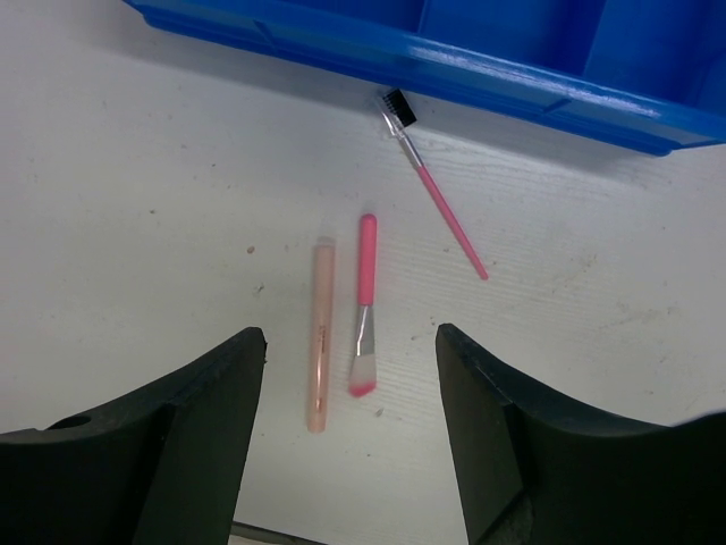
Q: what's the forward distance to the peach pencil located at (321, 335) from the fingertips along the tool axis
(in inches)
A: 3.3 inches.
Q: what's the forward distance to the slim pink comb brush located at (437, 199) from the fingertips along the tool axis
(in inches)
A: 5.5 inches.
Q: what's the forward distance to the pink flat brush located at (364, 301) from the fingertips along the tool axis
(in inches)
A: 3.9 inches.
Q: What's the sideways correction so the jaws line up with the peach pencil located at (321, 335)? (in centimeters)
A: Left by 2.4 centimeters.
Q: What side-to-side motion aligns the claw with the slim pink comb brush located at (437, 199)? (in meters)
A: Right by 0.052 meters.
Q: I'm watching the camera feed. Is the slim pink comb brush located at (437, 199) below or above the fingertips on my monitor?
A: Above.
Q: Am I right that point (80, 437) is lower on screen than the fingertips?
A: Yes.
